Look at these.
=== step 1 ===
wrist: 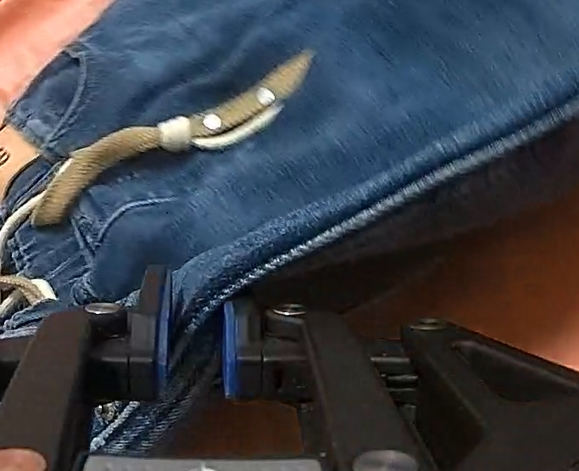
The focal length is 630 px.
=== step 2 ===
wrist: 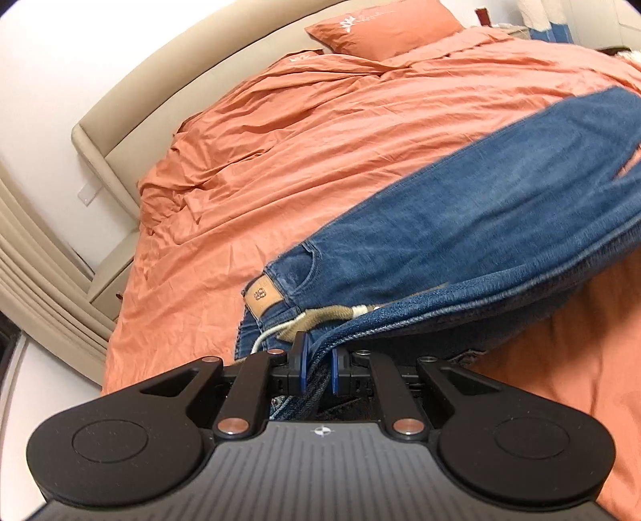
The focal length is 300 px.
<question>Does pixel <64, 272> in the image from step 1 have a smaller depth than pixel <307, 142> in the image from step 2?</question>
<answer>Yes</answer>
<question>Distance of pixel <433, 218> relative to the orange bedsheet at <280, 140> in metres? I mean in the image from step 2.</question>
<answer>About 0.664 m</answer>
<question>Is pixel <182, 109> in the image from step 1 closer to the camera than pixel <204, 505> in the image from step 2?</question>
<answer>No</answer>
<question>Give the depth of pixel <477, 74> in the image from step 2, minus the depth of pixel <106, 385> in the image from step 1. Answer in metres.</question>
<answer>0.536 m</answer>
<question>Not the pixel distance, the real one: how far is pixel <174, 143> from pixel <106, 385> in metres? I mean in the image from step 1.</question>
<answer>About 0.248 m</answer>
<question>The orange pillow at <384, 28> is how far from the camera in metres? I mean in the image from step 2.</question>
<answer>About 0.950 m</answer>
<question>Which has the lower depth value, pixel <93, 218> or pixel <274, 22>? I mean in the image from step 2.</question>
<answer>Pixel <274, 22></answer>
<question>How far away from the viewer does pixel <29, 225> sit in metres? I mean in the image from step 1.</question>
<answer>About 0.355 m</answer>
